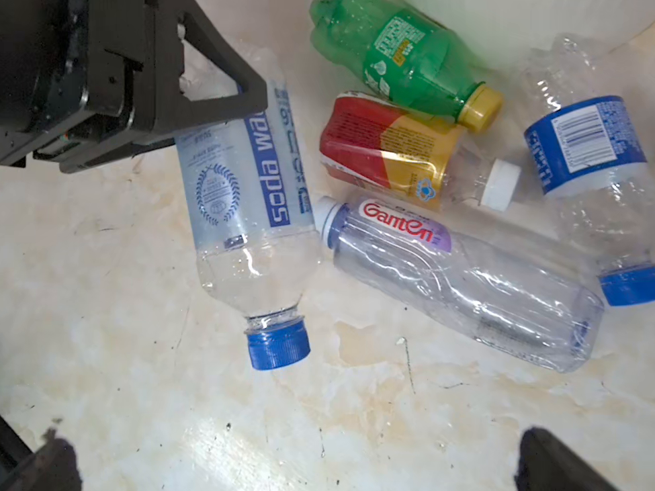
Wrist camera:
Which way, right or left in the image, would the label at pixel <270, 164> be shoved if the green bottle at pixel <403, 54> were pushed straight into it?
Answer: left
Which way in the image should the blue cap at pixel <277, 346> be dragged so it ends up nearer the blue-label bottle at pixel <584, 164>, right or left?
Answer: right
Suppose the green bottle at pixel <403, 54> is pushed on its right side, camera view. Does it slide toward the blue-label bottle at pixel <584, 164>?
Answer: no
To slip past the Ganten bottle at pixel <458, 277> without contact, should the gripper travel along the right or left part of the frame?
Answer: left
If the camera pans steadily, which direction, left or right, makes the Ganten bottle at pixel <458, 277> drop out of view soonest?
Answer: left
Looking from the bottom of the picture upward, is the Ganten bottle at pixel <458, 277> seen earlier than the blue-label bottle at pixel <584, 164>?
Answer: yes
